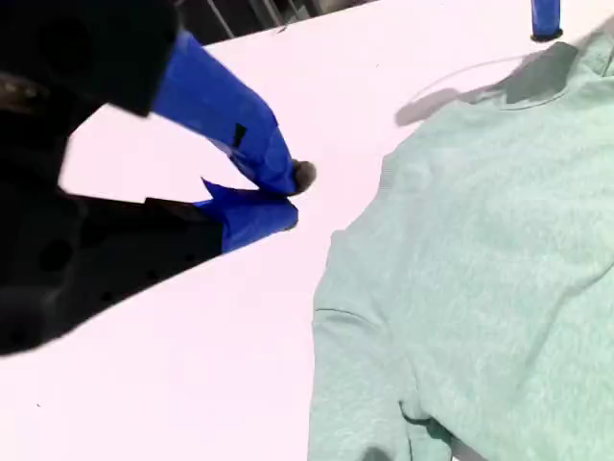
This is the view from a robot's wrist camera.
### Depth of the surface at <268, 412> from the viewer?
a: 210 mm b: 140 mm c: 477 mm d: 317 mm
a

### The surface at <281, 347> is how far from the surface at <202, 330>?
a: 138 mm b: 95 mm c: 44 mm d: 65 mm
d

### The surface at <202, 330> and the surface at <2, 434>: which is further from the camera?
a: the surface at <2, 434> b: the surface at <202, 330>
a

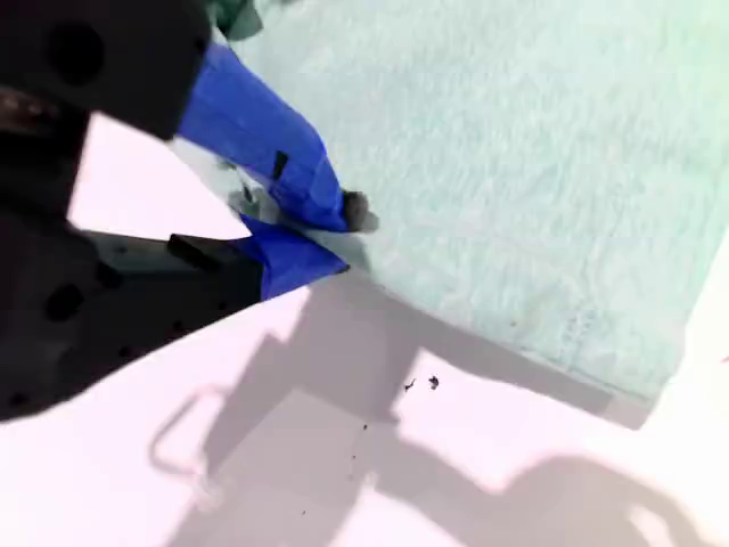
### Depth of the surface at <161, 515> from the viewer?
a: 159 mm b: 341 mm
a

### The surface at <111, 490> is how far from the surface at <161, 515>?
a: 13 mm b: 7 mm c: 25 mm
c

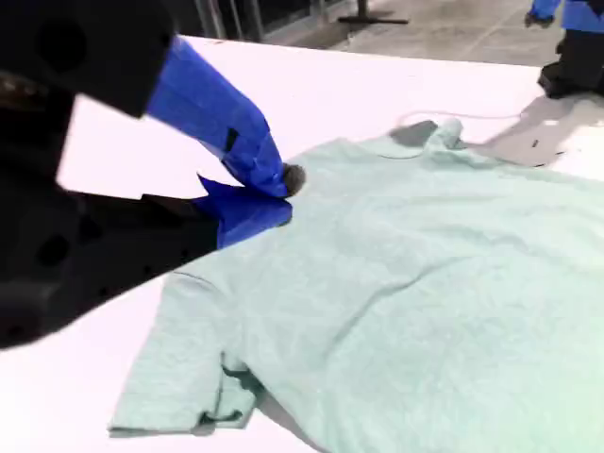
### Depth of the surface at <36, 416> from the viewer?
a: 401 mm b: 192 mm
b

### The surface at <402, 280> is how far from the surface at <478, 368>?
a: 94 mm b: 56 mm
b

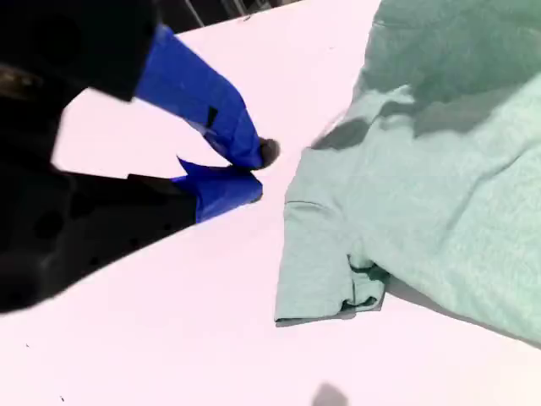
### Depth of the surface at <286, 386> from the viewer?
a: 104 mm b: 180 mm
b

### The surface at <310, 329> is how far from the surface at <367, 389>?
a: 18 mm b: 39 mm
b

